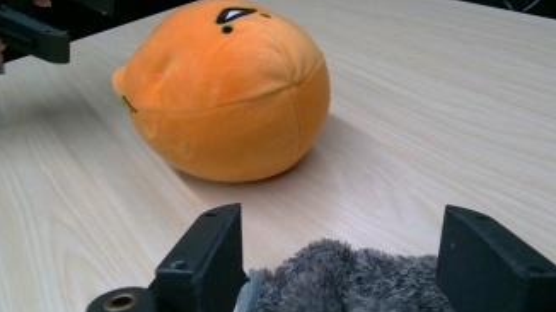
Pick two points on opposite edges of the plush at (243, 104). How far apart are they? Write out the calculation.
Real span ≈ 11.7 cm
Edges: (161, 22), (299, 160)
Span in the image = √((299 − 161)² + (160 − 22)²) = 195 px
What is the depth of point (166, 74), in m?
0.209
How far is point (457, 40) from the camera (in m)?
0.407
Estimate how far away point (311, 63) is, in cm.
21.5
